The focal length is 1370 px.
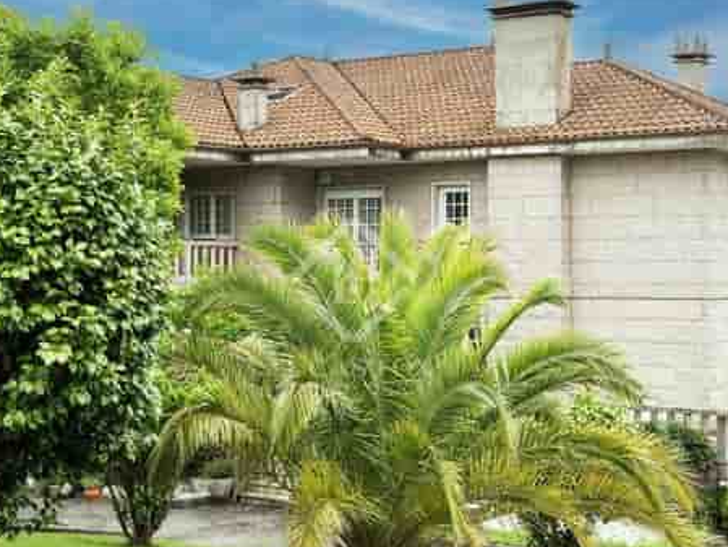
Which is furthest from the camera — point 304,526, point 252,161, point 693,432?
point 252,161

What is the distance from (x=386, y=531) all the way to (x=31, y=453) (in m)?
4.01

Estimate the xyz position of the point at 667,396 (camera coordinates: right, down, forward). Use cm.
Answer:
(639, 260, 2897)

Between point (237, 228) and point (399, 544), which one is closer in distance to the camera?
point (399, 544)

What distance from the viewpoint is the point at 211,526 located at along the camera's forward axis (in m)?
23.5

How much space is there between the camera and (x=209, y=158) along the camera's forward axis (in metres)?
30.9

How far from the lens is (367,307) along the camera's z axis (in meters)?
14.0

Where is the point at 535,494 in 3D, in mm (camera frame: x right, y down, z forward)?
(1657, 2126, 13228)

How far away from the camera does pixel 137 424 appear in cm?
1170

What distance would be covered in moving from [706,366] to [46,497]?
19003 mm

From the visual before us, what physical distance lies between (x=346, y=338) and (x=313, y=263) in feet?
2.75

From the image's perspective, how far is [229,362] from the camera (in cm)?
1421

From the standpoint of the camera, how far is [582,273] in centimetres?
2998

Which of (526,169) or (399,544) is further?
(526,169)

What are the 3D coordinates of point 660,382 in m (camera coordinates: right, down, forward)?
(6.26, 2.29, 29.02)

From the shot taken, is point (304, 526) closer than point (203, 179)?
Yes

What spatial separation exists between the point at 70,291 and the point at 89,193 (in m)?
0.83

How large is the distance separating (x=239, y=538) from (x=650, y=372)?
10757mm

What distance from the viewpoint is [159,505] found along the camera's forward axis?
61.2 feet

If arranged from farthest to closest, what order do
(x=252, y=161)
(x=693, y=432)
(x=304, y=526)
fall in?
(x=252, y=161)
(x=693, y=432)
(x=304, y=526)

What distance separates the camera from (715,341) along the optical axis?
28.9 metres

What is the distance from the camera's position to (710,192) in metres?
28.5

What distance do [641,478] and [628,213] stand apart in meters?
16.3
